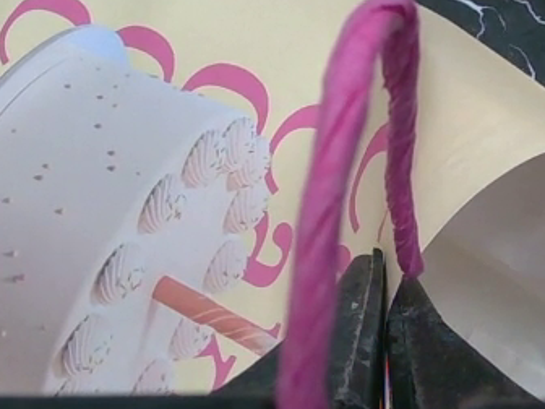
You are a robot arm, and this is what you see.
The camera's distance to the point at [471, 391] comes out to 7.8cm.
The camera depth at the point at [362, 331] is 9.7cm.
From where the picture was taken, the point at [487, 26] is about 36.3cm away.
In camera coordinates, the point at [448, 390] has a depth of 7.9cm.
